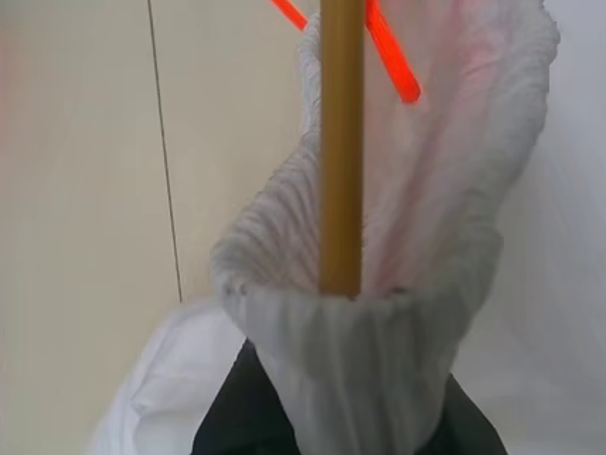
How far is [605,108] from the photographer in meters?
0.19

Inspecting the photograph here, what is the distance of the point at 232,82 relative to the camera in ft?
0.95

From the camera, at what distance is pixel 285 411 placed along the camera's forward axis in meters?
0.07

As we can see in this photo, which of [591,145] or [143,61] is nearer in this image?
[591,145]

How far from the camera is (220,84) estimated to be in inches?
11.61

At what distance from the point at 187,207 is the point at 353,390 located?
0.805 feet

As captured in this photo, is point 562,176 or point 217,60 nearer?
point 562,176

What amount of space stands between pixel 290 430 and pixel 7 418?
390 millimetres

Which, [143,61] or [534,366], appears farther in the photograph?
[143,61]

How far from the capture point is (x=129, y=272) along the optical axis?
1.045 feet

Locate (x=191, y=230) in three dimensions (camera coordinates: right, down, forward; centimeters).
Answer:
(-5.9, 0.2, 29.3)

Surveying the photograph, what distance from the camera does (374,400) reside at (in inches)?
2.53

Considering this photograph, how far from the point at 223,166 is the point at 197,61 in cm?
6.7

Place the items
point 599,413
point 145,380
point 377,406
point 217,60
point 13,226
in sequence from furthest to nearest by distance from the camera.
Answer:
point 13,226 → point 217,60 → point 145,380 → point 599,413 → point 377,406

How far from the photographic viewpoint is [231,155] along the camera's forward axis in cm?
28.3

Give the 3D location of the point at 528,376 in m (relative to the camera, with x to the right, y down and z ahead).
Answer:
(0.082, 0.054, 0.202)

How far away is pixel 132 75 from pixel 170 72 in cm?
3.6

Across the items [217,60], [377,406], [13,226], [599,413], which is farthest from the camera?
[13,226]

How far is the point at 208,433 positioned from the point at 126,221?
0.28 meters

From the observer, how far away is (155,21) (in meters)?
0.34

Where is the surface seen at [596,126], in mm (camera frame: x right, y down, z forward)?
(99, -34, 194)

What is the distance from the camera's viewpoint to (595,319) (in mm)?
193

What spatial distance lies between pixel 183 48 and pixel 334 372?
28.9cm
